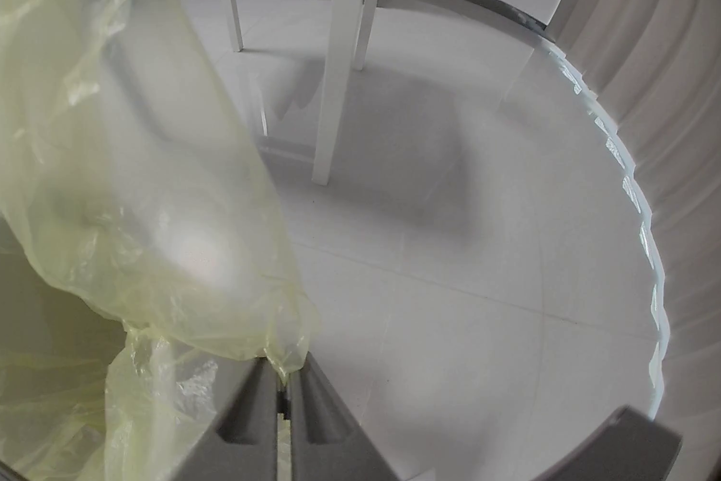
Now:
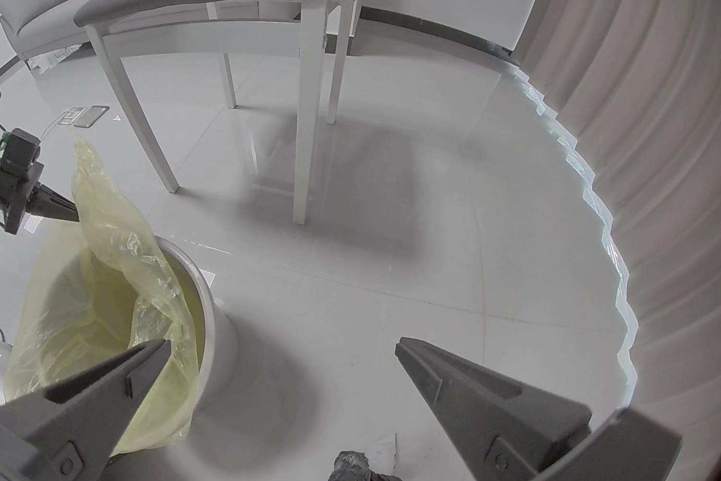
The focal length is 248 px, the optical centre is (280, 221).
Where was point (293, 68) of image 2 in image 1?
[311, 15]
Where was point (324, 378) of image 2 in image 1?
[350, 399]
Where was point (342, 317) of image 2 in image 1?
[377, 315]
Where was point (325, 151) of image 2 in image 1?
[352, 99]
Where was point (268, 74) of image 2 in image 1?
[281, 20]
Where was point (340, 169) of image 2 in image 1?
[372, 121]
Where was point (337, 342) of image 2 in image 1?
[370, 349]
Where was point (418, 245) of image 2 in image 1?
[472, 221]
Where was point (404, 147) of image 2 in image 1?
[446, 103]
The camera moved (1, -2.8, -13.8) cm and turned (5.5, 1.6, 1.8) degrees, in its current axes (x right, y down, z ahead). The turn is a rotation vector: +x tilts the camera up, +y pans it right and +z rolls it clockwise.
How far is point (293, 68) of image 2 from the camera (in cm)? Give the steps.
Match in image 1: (311, 15)
Lens distortion: too large to triangulate
Depth ~ 92.7 cm
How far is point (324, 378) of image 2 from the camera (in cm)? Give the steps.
Match in image 1: (350, 399)
Lens distortion: too large to triangulate
Depth ~ 37.9 cm
